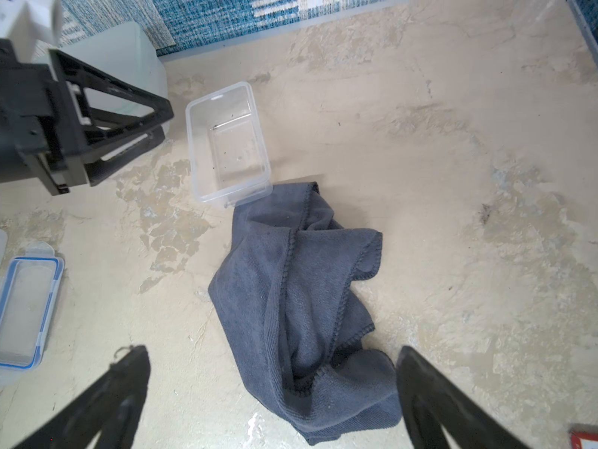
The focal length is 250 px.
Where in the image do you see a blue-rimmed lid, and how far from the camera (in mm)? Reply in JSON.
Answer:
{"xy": [24, 311], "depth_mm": 312}

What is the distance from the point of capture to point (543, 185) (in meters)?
0.29

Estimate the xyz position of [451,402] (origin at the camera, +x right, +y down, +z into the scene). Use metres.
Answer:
(0.041, 0.046, 0.074)

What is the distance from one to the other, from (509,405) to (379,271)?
0.15 meters

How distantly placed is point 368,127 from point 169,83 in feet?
1.02

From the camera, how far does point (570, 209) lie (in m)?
0.28

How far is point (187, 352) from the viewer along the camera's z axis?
0.28 metres

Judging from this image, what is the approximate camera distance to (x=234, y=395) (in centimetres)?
26.5

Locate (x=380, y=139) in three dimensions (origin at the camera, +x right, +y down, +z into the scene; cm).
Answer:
(9.6, -9.6, 31.8)

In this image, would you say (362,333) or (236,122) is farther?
(236,122)

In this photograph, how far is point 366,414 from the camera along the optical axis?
0.23 meters

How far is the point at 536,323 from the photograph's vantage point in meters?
0.26

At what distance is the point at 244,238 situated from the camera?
0.25 metres

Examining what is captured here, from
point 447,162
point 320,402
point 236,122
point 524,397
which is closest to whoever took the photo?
point 320,402

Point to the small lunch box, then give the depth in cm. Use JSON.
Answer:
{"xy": [229, 143], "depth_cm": 34.0}

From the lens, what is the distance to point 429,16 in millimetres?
355

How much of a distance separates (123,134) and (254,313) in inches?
6.93

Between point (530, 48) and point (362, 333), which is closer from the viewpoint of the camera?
point (362, 333)

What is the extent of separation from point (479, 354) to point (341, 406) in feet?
0.50

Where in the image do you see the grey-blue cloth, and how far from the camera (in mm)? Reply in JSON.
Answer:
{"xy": [291, 295], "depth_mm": 222}

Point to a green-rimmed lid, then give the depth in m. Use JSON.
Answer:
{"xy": [125, 58], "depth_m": 0.301}
